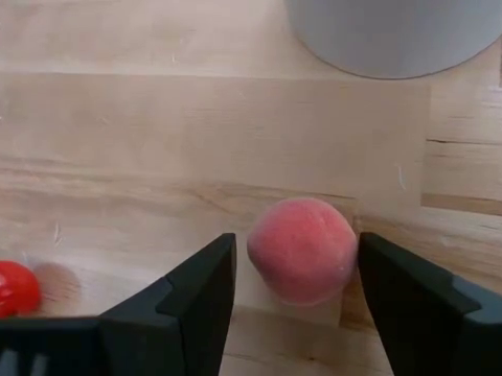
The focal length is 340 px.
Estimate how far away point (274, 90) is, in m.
0.141
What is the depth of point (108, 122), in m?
0.157
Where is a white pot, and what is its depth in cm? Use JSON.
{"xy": [383, 38], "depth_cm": 13.5}
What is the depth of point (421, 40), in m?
0.131
